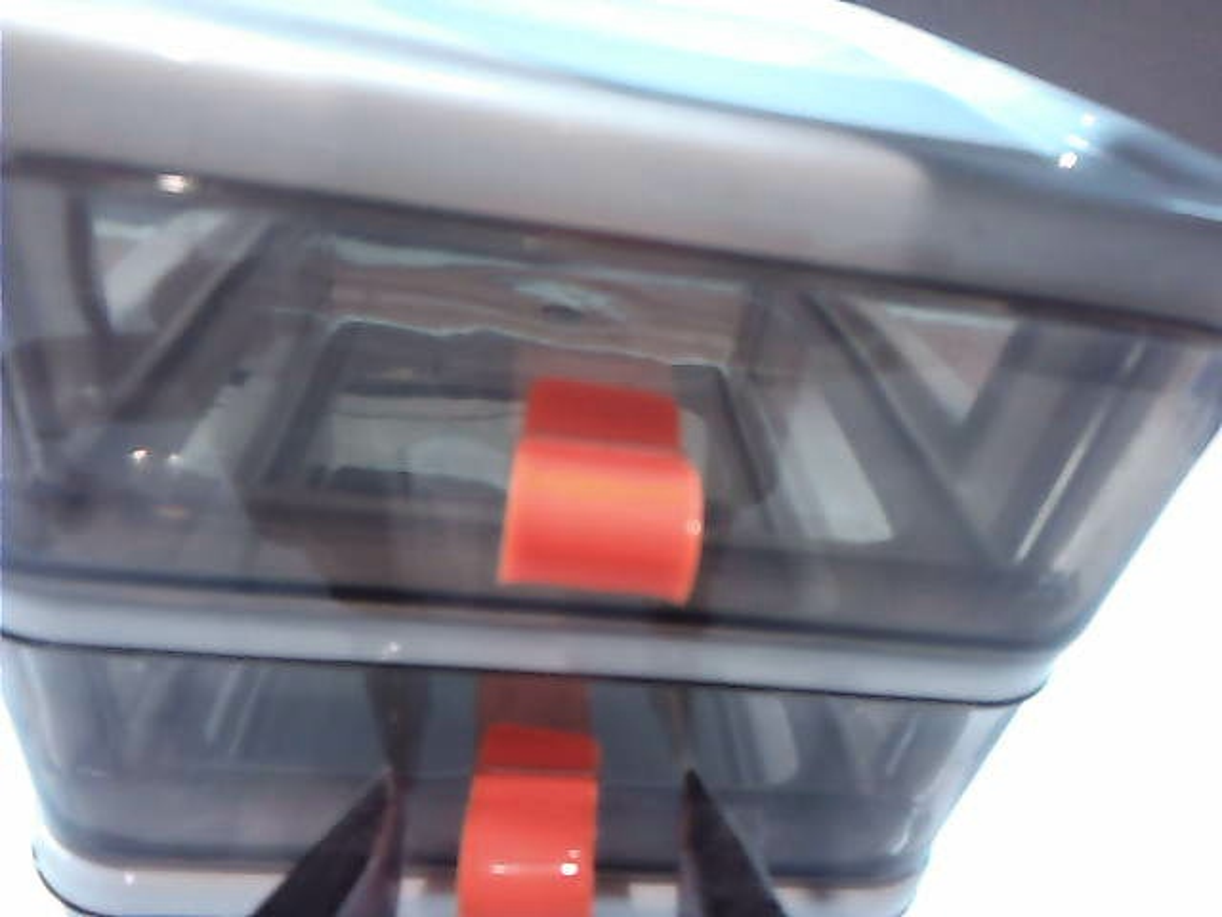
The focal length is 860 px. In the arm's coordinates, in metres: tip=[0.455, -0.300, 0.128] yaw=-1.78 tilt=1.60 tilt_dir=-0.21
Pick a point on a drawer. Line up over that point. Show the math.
Drawer: pixel (535, 738)
Where the gripper would land: (542, 808)
Error right in the image: about -0.002 m
Error up in the image: about 0.009 m
Image right, in the arm's axes = (cos(yaw), sin(yaw)) = (cos(-1.78), sin(-1.78)) = (-0.208, -0.978)
Image up, in the arm's axes = (-sin(yaw), cos(yaw)) = (0.978, -0.208)
Move = error right * image right + error up * image up = -0.002 * (-0.208, -0.978) + 0.009 * (0.978, -0.208) = (0.009, 0.000) m
Target = tip + move = (0.455, -0.300) + (0.009, 0.000) = (0.464, -0.300) m
Length of the move = sqrt(0.009^2 + 0.000^2) = 0.009 m
Lined up already (within 0.02 m)? 0.009 < 0.02, so yes
